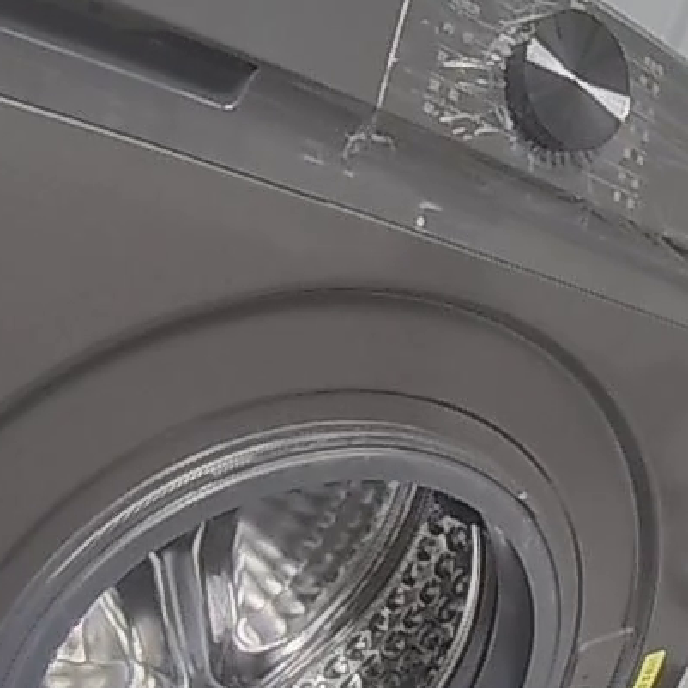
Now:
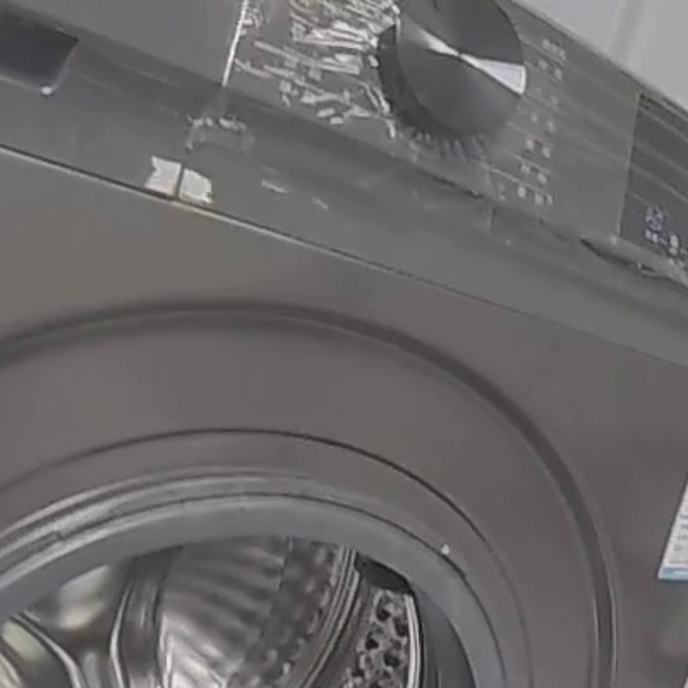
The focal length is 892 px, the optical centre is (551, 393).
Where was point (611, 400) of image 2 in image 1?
[673, 369]
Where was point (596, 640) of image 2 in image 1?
[638, 577]
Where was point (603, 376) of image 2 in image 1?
[667, 353]
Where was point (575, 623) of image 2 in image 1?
[622, 561]
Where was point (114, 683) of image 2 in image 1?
[189, 581]
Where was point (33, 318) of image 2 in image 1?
[204, 299]
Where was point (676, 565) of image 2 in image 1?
out of view
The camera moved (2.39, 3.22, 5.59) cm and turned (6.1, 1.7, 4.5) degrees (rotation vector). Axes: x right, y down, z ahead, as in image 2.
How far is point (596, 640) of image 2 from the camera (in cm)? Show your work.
Same point in image 1: (638, 577)
Lens distortion: small
Corrected for the turn = (638, 577) rotated by (-6.1, -1.7, -4.5) degrees = (632, 671)
Shift in x = 632 - 596 = 36 px
Pixels from centre = 632 - 551 = 81 px
Depth = (focal length * move right - pixels from centre * move ahead) / shift = (892 * 2.39 - 81 * 5.59) / 36 = (2131.88 - 452.79) / 36 = 1679.09 / 36 = 46.6 cm
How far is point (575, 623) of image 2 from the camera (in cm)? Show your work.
Same point in image 1: (622, 561)
Lens distortion: small
Corrected for the turn = (622, 561) rotated by (-6.1, -1.7, -4.5) degrees = (614, 656)
Shift in x = 614 - 575 = 39 px
Pixels from centre = 614 - 551 = 63 px
Depth = (focal length * move right - pixels from centre * move ahead) / shift = (892 * 2.39 - 63 * 5.59) / 39 = (2131.88 - 352.17) / 39 = 1779.71 / 39 = 45.6 cm
